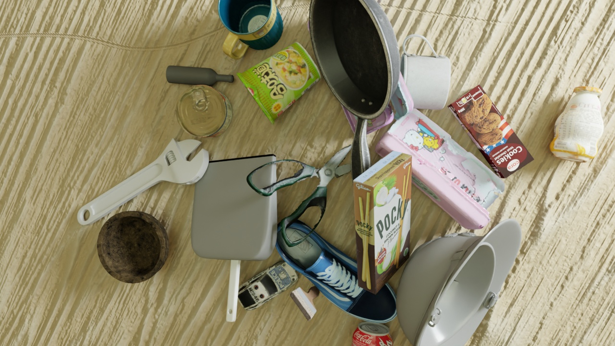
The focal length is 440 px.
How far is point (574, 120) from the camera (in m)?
0.625
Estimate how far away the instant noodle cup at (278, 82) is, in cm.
70.4
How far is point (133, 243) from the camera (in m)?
0.732
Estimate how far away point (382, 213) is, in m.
0.628
